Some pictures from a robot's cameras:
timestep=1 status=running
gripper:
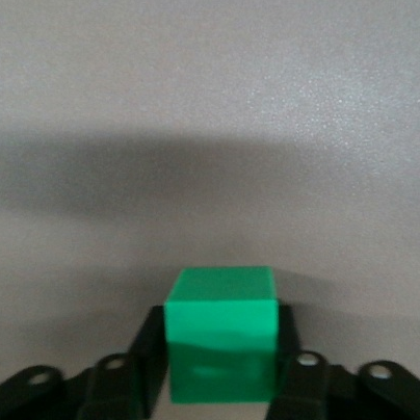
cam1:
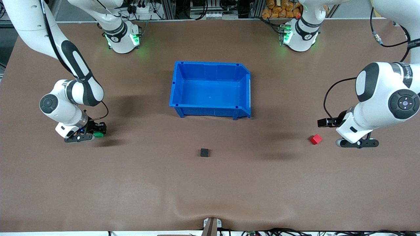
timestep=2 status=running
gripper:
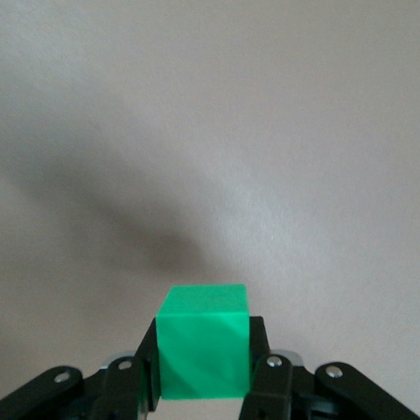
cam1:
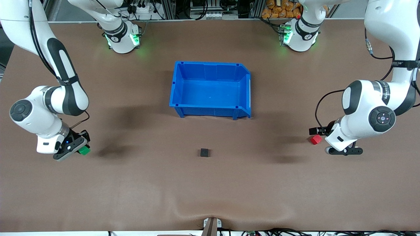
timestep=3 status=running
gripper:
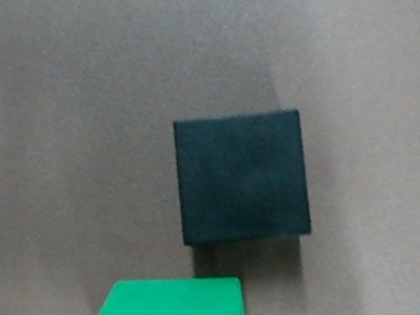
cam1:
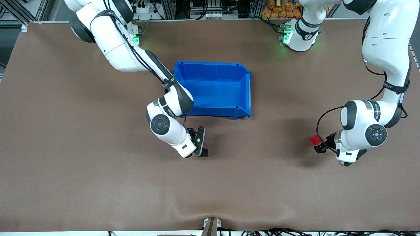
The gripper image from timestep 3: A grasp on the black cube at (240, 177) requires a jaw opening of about three centimetres.
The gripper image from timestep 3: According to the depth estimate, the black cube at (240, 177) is fifteen centimetres from the camera.
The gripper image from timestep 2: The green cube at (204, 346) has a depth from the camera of thirteen centimetres.
